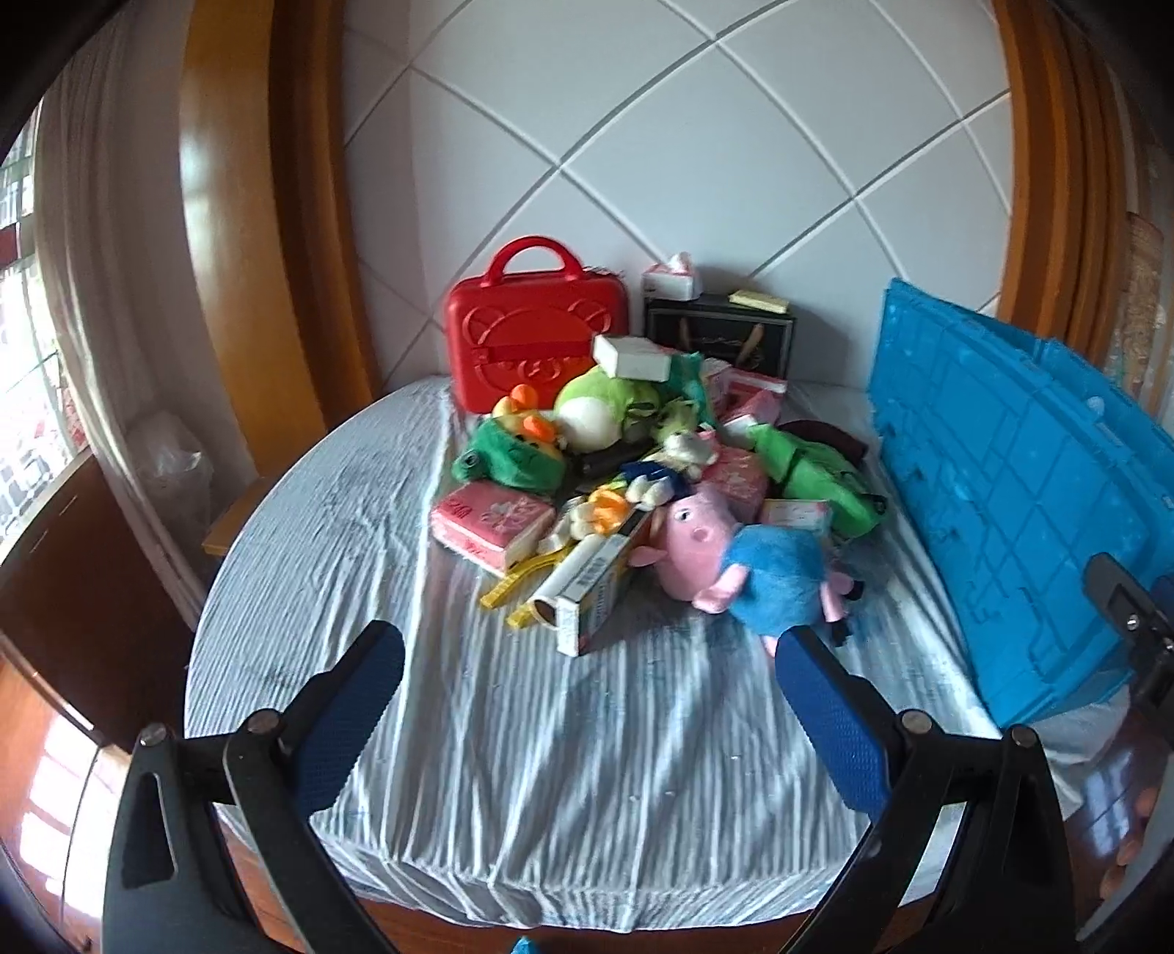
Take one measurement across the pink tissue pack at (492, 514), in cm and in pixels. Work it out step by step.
Real size ~ 8.8 cm
Edge pixels: (467, 558), (508, 488)
Size in pixels = sqrt((508 - 467)**2 + (558 - 488)**2) = 81 px
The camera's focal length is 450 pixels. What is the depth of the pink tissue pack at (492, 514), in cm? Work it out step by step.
Depth = focal length * real size / size in pixels = 450 * 8.8 / 81 = 48.9 cm
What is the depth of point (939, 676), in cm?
33.1
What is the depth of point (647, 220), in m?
0.620
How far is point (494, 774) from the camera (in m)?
0.297
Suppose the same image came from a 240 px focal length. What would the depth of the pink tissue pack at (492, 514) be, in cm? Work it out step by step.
Depth = focal length * real size / size in pixels = 240 * 8.8 / 81 = 26.1 cm
